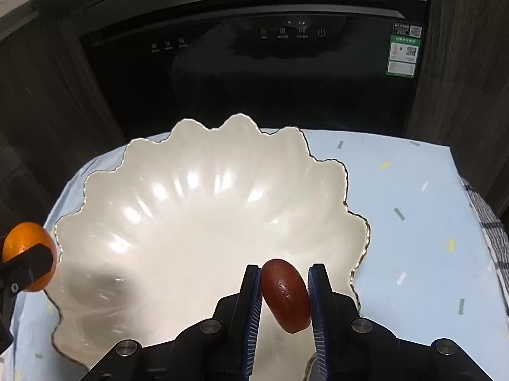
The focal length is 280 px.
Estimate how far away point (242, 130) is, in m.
0.282
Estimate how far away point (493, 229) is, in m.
0.247
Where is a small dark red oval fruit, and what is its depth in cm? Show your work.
Pixel: (284, 289)
Edges: (267, 305), (305, 284)
Span in the image = sqrt((305 - 267)^2 + (305 - 284)^2) = 43 px
Real span: about 1.8 cm
Distance = focal length * real span / span in the image = 280 * 1.8 / 43 = 11.7 cm
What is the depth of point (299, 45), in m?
0.360
